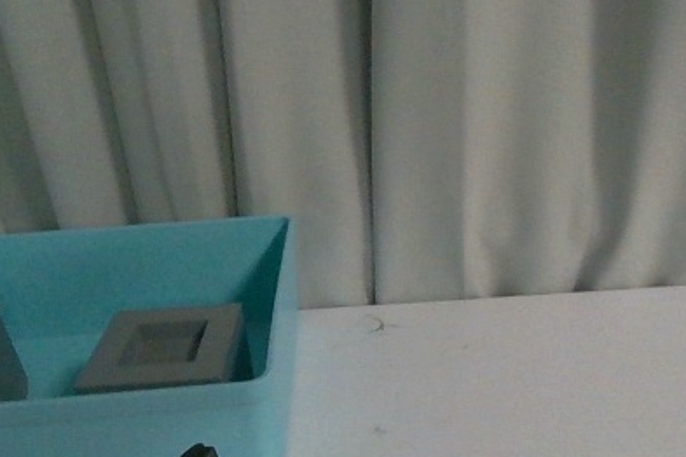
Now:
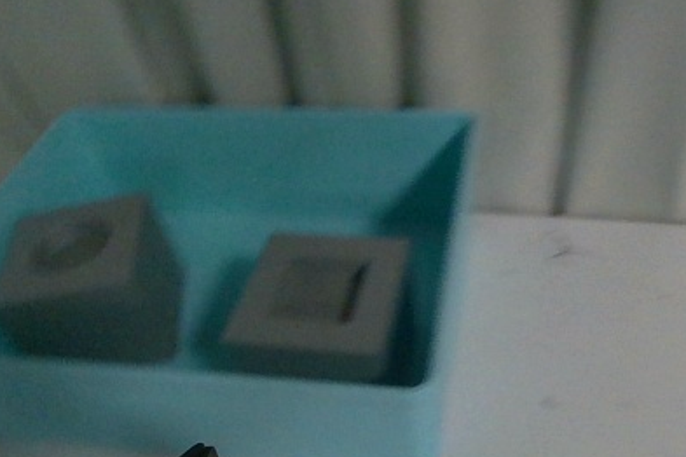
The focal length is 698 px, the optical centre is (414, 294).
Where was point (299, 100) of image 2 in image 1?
[140, 222]
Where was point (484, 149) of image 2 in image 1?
[302, 247]
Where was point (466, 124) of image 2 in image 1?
[285, 223]
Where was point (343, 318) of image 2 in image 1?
[187, 359]
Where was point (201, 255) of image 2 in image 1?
[43, 367]
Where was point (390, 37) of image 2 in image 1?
[215, 155]
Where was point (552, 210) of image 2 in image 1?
[368, 299]
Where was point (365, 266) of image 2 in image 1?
[204, 326]
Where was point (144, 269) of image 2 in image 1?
out of view
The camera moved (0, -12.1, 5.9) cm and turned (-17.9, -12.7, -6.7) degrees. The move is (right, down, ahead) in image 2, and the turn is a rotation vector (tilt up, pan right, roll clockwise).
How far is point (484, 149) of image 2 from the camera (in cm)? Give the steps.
In image 1: (302, 247)
Lens distortion: small
Corrected for the turn = (302, 247) rotated by (17.9, 12.7, 6.7) degrees = (476, 12)
Shift in y = 12 - 149 = -137 px
Pixels from centre = 12 - 294 = -282 px
Depth = (focal length * move down - pixels from centre * move ahead) / shift = (698 * (-12.1) - (-282) * 5.9) / (-137) = (-8445.8 - (-1663.8)) / (-137) = -6782 / (-137) = 49.5 cm
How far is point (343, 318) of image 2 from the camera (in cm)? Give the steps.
In image 1: (187, 359)
Lens distortion: small
Corrected for the turn = (187, 359) rotated by (17.9, 12.7, 6.7) degrees = (353, 122)
Shift in y = 122 - 318 = -196 px
Pixels from centre = 122 - 294 = -172 px
Depth = (focal length * move down - pixels from centre * move ahead) / shift = (698 * (-12.1) - (-172) * 5.9) / (-196) = (-8445.8 - (-1014.8)) / (-196) = -7431 / (-196) = 37.9 cm
